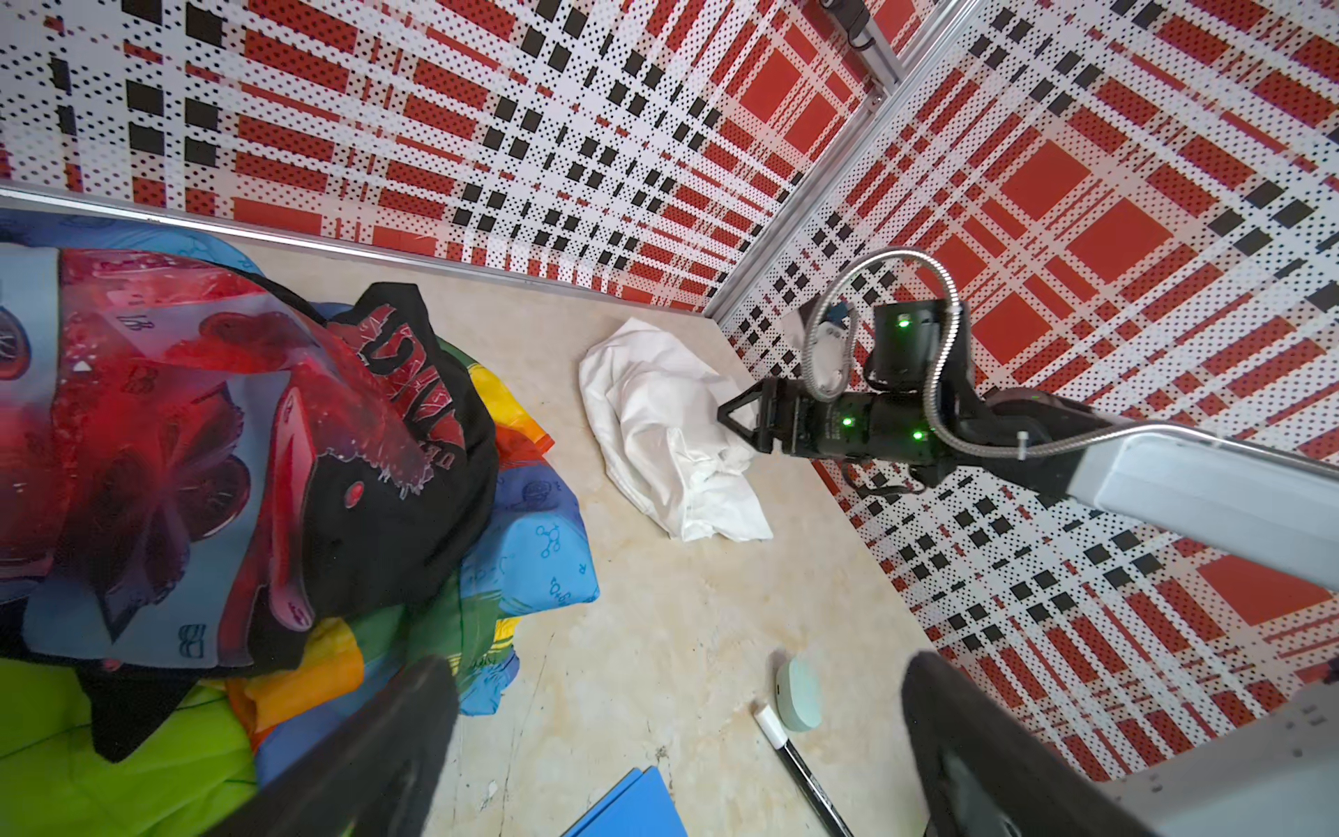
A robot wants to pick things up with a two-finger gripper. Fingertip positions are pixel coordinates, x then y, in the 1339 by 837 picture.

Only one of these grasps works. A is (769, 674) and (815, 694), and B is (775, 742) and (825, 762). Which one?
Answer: A

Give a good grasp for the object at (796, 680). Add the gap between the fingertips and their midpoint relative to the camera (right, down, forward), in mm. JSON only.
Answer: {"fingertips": [[760, 674], [824, 723]], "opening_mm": 83, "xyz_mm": [112, 261, 461]}

